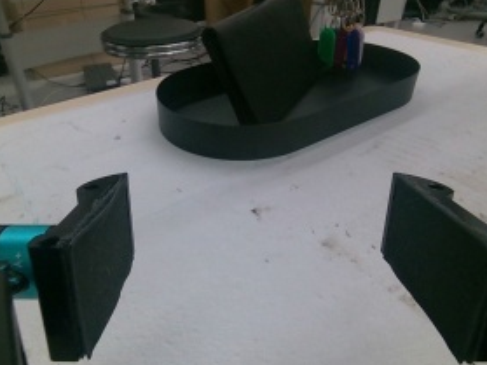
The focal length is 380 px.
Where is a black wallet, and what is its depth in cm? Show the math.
Pixel: (266, 58)
Edges: (247, 10), (291, 108)
Span in the image = sqrt((291 - 247)^2 + (108 - 10)^2) = 107 px
Real span ≈ 9.9 cm
Depth = focal length * real span / span in the image = 380 * 9.9 / 107 = 35.2 cm
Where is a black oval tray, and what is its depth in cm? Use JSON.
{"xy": [274, 142], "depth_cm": 29.7}
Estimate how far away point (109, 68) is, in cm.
223.3
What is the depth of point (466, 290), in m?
0.075
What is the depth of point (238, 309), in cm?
18.8
